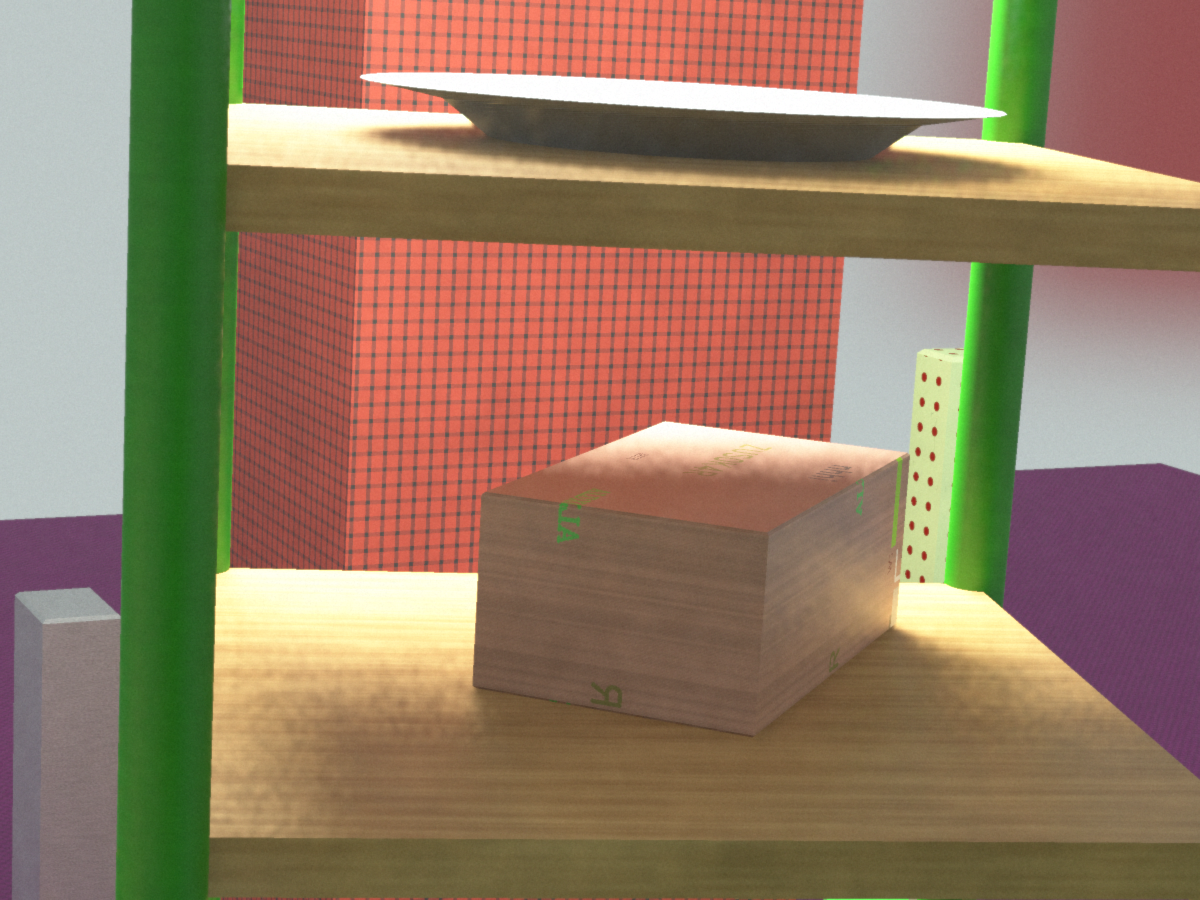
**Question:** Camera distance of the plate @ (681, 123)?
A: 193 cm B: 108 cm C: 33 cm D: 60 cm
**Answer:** D

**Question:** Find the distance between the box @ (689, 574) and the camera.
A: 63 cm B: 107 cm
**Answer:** A

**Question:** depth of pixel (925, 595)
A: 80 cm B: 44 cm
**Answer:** A

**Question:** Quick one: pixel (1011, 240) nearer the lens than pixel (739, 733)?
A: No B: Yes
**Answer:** B

